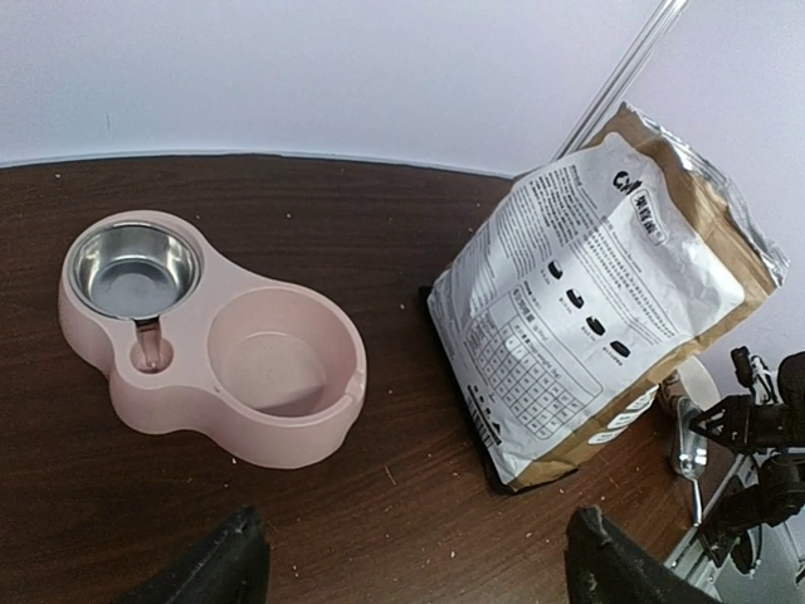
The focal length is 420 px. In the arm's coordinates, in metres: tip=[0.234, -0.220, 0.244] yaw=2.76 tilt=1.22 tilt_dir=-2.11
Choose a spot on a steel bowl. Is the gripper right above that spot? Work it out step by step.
Steel bowl: pixel (132, 269)
Where the gripper would land: (286, 591)
Error right in the picture ≈ -0.202 m
Error up in the picture ≈ 0.232 m
Picture right, in the arm's axes = (cos(yaw), sin(yaw)) = (cos(2.76), sin(2.76)) = (-0.928, 0.372)
Picture up, in the arm's axes = (-sin(yaw), cos(yaw)) = (-0.372, -0.928)
Move = error right × picture right + error up × picture up = -0.202 × (-0.928, 0.372) + 0.232 × (-0.372, -0.928) = (0.101, -0.290) m
Target = tip + move = (0.234, -0.220) + (0.101, -0.290) = (0.335, -0.510) m
Distance to move = √(0.101² + (-0.290)²) = 0.307 m
Lined up (within 0.02 m)? 0.307 ≥ 0.02, so no
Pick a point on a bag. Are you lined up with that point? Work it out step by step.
Bag: pixel (621, 257)
Where the gripper would land: (286, 591)
Error right in the picture ≈ 0.166 m
Error up in the picture ≈ 0.201 m
Picture right, in the arm's axes = (cos(yaw), sin(yaw)) = (cos(2.76), sin(2.76)) = (-0.928, 0.372)
Picture up, in the arm's axes = (-sin(yaw), cos(yaw)) = (-0.372, -0.928)
Move = error right × picture right + error up × picture up = 0.166 × (-0.928, 0.372) + 0.201 × (-0.372, -0.928) = (-0.229, -0.125) m
Target = tip + move = (0.234, -0.220) + (-0.229, -0.125) = (0.005, -0.345) m
Distance to move = √((-0.229)² + (-0.125)²) = 0.261 m
Lined up (within 0.02 m)? 0.261 ≥ 0.02, so no
